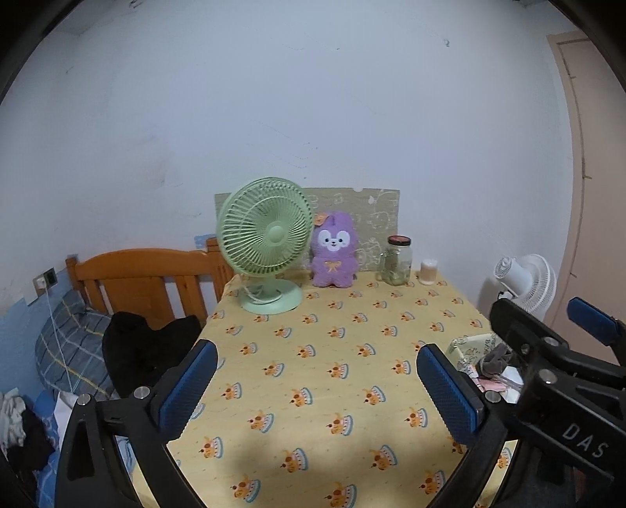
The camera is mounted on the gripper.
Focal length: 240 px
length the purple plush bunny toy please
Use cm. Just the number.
22.2
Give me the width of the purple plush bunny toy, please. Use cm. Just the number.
12.5
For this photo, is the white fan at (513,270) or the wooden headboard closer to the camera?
white fan
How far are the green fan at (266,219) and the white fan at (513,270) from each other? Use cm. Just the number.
81.2
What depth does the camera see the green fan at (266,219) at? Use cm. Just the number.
45.9
